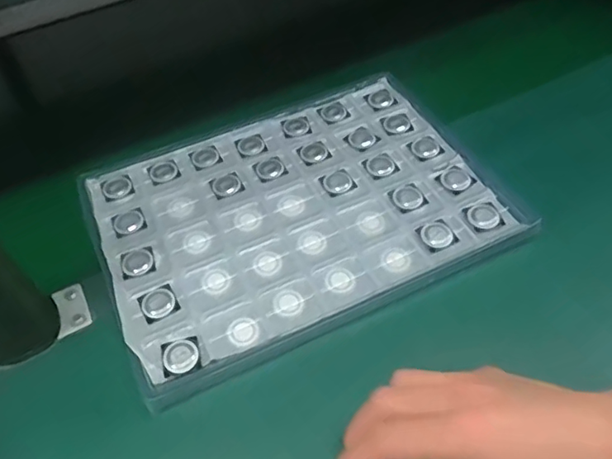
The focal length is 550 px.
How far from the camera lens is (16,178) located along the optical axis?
126.3cm

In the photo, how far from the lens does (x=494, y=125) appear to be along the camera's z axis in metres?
0.879

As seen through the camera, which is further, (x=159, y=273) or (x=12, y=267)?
(x=159, y=273)

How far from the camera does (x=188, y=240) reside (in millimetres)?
433

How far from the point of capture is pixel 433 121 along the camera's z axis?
50.4 centimetres

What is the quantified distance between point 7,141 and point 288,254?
105.0 cm

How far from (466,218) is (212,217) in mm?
203

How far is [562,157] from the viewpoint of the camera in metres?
0.841

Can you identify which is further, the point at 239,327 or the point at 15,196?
the point at 15,196

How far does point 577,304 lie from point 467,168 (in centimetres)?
60.4

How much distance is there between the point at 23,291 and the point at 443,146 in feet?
1.164

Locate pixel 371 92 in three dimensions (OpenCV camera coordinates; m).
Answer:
(0.065, -0.137, 0.547)

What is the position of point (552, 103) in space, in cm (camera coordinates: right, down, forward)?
(35.7, -18.2, 80.0)

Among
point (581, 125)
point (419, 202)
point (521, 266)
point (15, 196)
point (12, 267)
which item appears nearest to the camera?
point (12, 267)

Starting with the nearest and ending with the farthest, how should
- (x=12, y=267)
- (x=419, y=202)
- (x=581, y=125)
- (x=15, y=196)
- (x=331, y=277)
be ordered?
1. (x=12, y=267)
2. (x=331, y=277)
3. (x=419, y=202)
4. (x=581, y=125)
5. (x=15, y=196)

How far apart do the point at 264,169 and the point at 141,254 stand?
0.129 m

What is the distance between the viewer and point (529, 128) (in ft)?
2.772

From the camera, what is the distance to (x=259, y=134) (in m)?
0.508

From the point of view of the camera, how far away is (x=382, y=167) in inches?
18.68

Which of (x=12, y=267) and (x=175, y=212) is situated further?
(x=175, y=212)

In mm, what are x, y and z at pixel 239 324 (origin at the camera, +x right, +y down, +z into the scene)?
(-47, 68, 387)

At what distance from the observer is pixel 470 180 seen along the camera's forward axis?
1.511 feet

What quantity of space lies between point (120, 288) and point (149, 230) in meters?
0.057
